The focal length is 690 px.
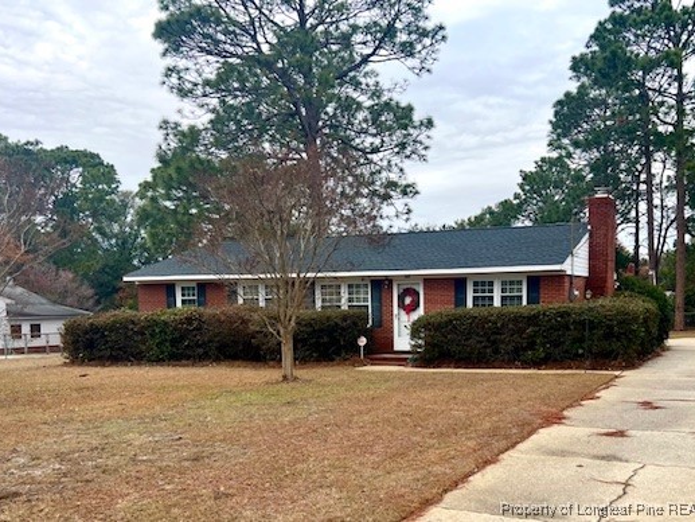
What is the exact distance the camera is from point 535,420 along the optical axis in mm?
8165

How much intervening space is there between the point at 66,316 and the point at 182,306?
21687mm

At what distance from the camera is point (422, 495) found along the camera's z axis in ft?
16.9

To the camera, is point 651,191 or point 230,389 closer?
point 230,389

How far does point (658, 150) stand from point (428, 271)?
828 inches

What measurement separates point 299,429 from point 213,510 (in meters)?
3.00

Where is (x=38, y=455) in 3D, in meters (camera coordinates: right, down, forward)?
(-3.14, 1.97, 7.04)

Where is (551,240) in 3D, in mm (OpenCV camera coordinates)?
(5418, -552, 18044)

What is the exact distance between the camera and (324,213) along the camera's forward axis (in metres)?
13.5

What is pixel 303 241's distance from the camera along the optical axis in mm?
13620

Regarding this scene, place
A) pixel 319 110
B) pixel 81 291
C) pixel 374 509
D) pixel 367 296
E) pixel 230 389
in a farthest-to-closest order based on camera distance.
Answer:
pixel 81 291, pixel 319 110, pixel 367 296, pixel 230 389, pixel 374 509

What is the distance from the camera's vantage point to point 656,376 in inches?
485

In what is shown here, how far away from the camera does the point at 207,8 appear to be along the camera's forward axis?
947 inches

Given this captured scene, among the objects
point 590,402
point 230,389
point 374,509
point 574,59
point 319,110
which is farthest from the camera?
point 574,59

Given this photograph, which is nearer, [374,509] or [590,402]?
[374,509]

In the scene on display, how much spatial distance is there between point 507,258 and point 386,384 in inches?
257

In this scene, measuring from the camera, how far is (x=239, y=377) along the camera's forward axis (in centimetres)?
1434

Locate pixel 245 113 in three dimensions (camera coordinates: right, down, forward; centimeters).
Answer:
(-367, -529, 2472)

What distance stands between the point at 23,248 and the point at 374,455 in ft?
30.0

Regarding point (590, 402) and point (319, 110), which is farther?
point (319, 110)

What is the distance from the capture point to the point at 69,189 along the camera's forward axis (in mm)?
50832

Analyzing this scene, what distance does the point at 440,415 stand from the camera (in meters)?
8.58

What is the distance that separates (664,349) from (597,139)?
1919 centimetres
